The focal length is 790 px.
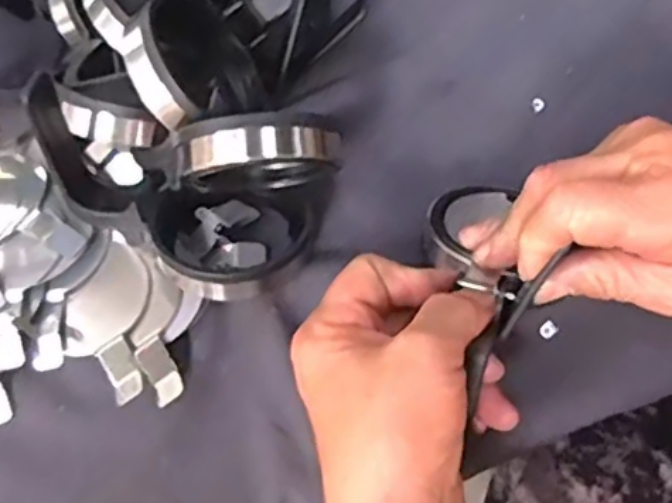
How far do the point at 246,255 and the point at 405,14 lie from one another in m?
0.169

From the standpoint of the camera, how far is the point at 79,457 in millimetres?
350

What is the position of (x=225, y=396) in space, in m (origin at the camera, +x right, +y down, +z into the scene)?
(-0.047, 0.063, 0.351)

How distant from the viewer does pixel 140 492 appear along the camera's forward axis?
0.341 m

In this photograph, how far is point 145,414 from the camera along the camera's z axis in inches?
13.90

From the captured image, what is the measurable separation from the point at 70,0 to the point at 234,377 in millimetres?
202

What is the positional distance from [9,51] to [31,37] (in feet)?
0.051

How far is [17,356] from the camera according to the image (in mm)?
363

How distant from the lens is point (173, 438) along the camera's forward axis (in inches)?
13.68

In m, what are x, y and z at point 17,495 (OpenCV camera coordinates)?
(-0.130, 0.101, 0.344)

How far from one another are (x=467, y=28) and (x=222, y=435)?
0.253 meters

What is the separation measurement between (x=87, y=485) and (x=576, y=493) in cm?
23.2

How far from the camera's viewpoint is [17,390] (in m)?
0.364

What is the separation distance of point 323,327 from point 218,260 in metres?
0.097

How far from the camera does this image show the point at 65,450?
0.352m

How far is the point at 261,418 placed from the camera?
34.4cm

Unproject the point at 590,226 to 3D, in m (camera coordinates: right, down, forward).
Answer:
(0.087, -0.009, 0.261)

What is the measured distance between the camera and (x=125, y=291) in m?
0.388
